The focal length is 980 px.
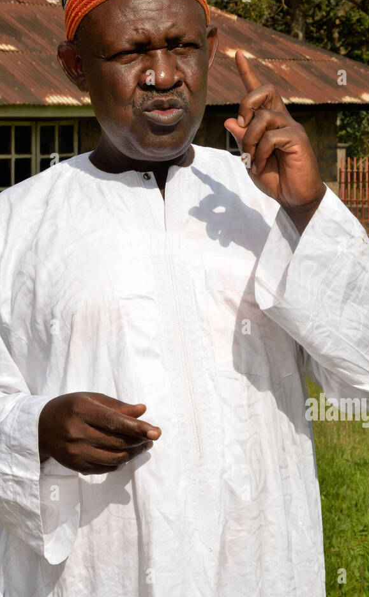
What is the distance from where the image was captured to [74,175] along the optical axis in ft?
7.07

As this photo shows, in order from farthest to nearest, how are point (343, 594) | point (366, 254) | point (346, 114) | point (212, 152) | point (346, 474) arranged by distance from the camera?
1. point (346, 114)
2. point (346, 474)
3. point (343, 594)
4. point (212, 152)
5. point (366, 254)

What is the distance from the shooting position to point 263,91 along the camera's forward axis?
1819 mm

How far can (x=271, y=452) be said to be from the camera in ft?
6.55

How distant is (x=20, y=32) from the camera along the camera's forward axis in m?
11.3

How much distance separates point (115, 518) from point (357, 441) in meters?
5.25

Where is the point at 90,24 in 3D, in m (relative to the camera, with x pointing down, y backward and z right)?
(-0.58, -2.04, -0.20)

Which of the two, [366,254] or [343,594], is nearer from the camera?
[366,254]

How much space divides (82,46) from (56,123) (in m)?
9.60

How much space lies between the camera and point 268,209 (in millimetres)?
2107

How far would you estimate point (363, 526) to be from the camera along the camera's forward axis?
17.7 ft

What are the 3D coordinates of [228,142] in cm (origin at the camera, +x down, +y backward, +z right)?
(-209, -1312, 59)

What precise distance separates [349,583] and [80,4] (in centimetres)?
350

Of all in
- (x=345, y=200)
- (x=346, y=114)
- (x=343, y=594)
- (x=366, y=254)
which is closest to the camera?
(x=366, y=254)

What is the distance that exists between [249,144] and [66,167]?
570mm

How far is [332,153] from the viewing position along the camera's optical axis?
1399 centimetres

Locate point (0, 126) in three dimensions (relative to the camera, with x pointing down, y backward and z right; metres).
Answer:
(-1.95, -11.04, -2.10)

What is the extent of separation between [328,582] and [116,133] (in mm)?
3323

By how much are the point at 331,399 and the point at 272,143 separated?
1.91 ft

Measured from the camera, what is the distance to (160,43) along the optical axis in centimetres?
199

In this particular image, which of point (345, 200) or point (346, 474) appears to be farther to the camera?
point (345, 200)

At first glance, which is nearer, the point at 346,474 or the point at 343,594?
the point at 343,594

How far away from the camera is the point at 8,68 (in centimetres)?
1040
